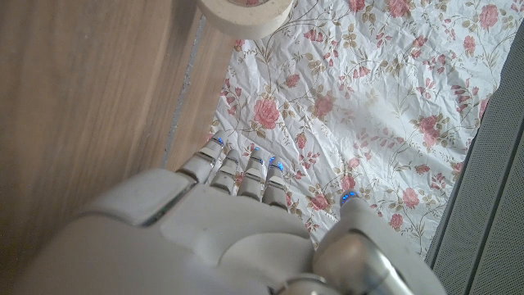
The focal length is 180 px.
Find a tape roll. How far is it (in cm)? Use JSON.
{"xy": [246, 21], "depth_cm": 17.9}
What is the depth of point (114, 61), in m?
0.131
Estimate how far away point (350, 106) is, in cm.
54.8
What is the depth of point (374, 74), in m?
0.545
